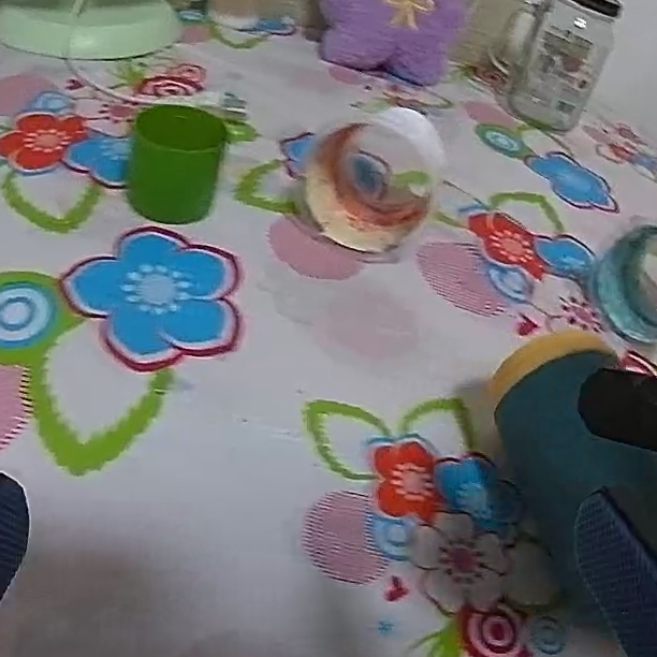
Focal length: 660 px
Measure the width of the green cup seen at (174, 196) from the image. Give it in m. 0.047 metres
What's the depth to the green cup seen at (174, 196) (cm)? 33.6 centimetres
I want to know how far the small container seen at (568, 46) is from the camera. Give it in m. 0.540 metres
